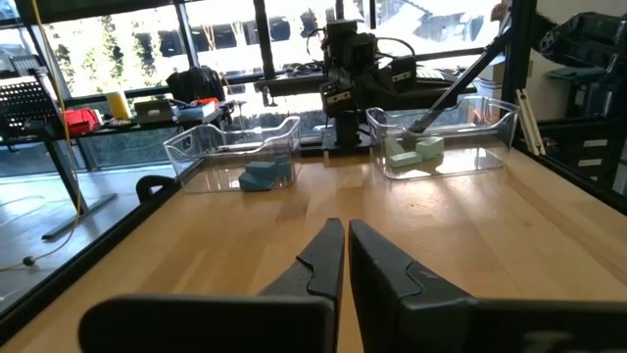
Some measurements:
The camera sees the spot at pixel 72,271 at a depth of 0.403 m.
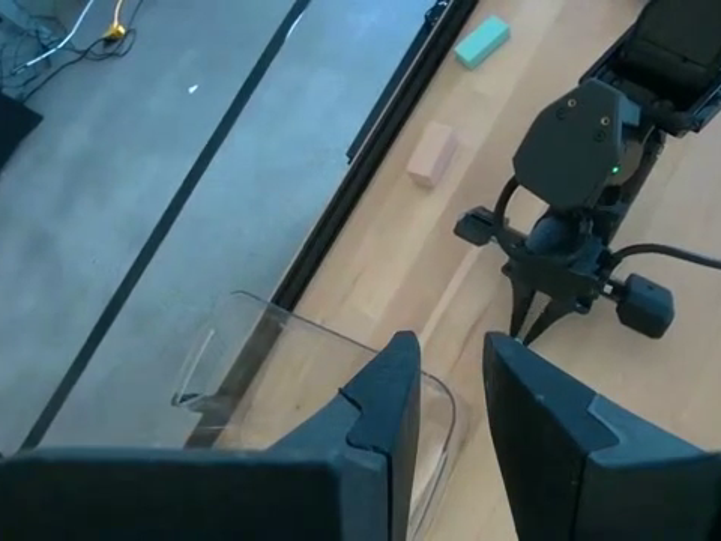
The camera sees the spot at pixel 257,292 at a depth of 1.451 m.
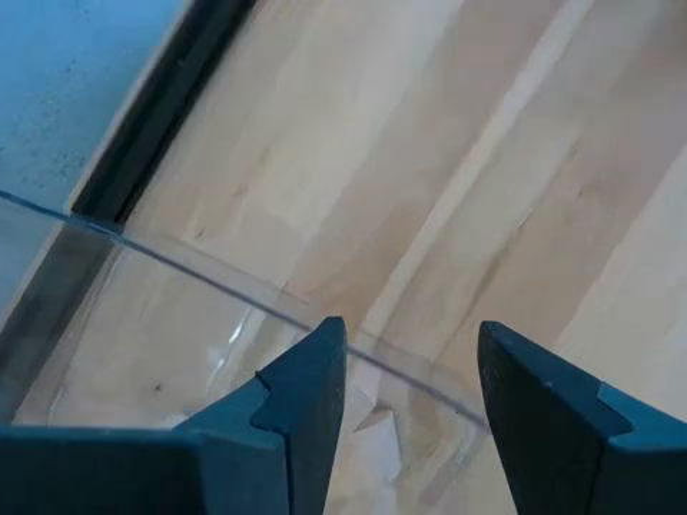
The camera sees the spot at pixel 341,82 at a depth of 0.254 m.
